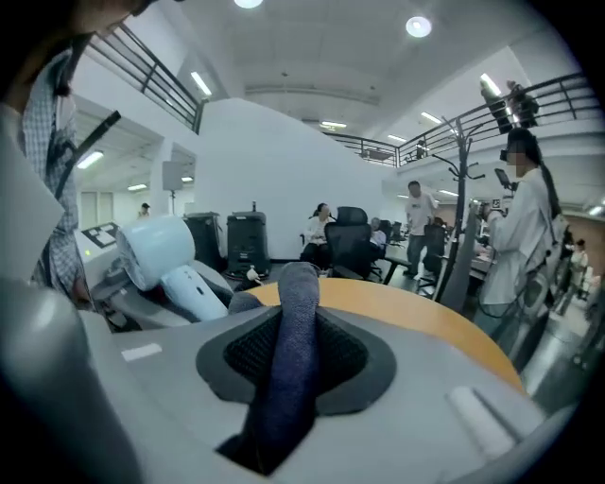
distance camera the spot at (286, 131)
7.2 feet
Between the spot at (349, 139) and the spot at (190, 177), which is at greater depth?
The spot at (349, 139)
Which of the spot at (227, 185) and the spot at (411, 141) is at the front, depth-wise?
The spot at (227, 185)
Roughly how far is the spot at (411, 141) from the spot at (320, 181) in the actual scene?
10.9 feet
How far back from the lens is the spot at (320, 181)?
8.0 feet
